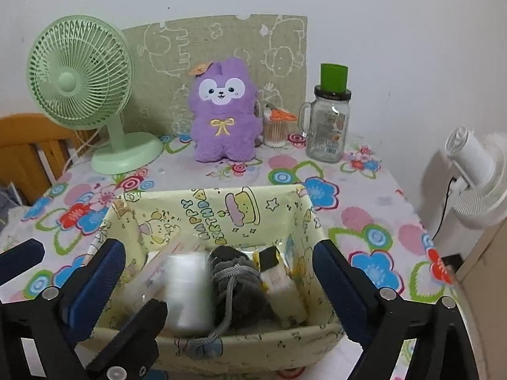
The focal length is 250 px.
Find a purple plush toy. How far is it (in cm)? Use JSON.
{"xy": [225, 128], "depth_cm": 45.5}
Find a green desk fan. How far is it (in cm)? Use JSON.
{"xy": [79, 63], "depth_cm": 32.1}
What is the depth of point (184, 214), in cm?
25.0
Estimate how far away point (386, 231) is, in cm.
28.8
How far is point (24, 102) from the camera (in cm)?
59.7
